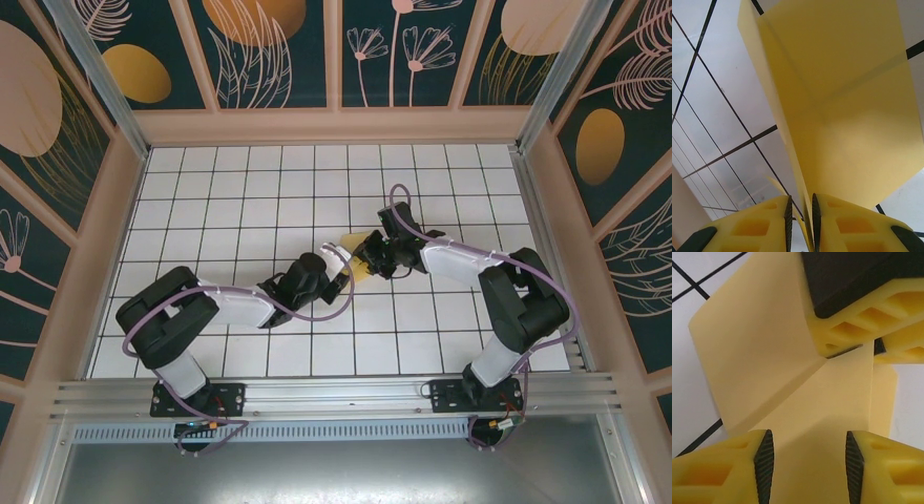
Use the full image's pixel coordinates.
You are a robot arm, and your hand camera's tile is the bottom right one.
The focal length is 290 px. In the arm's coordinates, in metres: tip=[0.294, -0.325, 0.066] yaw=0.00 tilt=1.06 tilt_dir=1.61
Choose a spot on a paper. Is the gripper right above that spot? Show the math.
Paper: pixel (762, 329)
Where the gripper would land: (815, 470)
Offset right in the image: about -0.033 m
Offset up in the image: about 0.085 m
Image right, in the arm's axes = (cos(yaw), sin(yaw)) = (cos(0.00), sin(0.00)) = (1.000, 0.000)
Image up, in the arm's axes = (-sin(yaw), cos(yaw)) = (0.000, 1.000)
Move = offset right * image right + offset up * image up = -0.033 * (1.000, 0.000) + 0.085 * (0.000, 1.000) = (-0.033, 0.085) m
Goal = tip + move = (0.294, -0.325) + (-0.033, 0.085) = (0.261, -0.240) m
Distance to move = sqrt((-0.033)^2 + 0.085^2) = 0.091 m
Lined up (within 0.02 m)? 0.091 >= 0.02, so no
